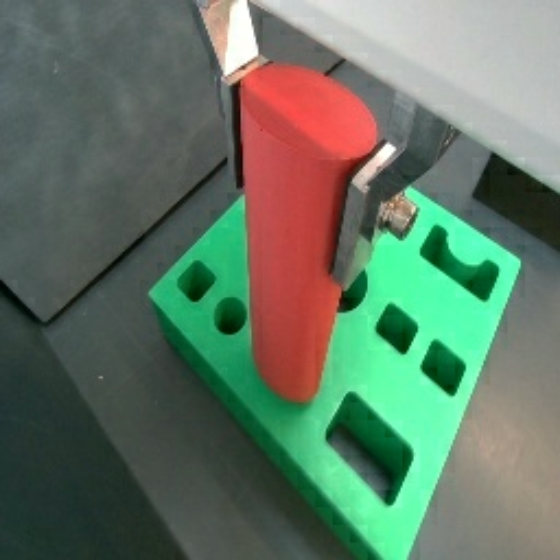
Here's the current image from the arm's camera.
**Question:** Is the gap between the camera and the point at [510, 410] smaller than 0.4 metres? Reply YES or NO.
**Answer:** YES

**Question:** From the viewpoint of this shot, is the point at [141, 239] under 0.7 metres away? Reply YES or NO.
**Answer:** YES

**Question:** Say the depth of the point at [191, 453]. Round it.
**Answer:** Close to 0.27 metres.

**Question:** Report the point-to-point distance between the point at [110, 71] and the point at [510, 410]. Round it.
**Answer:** Somewhere around 0.44 metres.

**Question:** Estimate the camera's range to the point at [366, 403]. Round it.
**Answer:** About 0.24 metres from the camera.

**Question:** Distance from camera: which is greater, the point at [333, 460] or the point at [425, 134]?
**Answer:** That would be the point at [333, 460].

